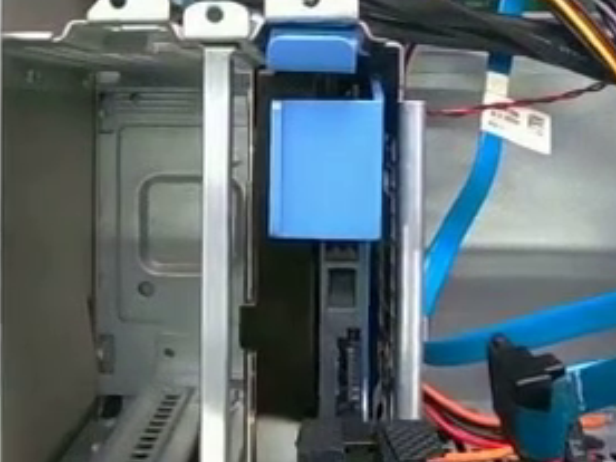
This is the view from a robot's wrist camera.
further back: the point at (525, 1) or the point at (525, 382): The point at (525, 1)
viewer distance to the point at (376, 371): 18.1 centimeters
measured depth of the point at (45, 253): 25.8 centimeters
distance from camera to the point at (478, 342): 22.2 centimeters
